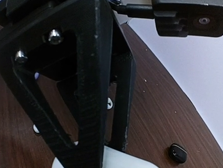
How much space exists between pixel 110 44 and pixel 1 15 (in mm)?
63

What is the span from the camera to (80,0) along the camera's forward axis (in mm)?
64

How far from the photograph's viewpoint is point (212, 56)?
0.545 metres

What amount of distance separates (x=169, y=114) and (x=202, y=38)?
0.317 m

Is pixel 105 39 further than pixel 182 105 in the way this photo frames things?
No

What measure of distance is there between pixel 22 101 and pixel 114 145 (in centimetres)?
6.6

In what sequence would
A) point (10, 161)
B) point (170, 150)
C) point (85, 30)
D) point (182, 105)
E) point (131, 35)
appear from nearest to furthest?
point (85, 30) → point (10, 161) → point (170, 150) → point (182, 105) → point (131, 35)

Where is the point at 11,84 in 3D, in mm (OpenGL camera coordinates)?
(-49, 0, -75)

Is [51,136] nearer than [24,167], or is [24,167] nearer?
[51,136]

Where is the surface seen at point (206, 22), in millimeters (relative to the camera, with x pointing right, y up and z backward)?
(58, 38, -90)

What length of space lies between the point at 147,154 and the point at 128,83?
0.286m

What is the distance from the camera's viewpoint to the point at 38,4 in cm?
7.1

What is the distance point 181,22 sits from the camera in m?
0.094

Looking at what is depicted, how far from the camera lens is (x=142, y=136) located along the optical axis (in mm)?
382

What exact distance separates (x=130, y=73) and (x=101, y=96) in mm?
61

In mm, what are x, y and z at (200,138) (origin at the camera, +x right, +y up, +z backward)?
(289, -171, -482)

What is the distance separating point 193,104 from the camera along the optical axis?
59.1 cm

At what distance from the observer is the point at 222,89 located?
0.523 metres

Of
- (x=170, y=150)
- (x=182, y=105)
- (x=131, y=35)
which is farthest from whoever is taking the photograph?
(x=131, y=35)

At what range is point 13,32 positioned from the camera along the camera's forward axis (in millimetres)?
73

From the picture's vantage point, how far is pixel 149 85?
1.757 ft

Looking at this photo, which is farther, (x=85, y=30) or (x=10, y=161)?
(x=10, y=161)

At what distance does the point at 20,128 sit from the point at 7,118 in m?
0.032
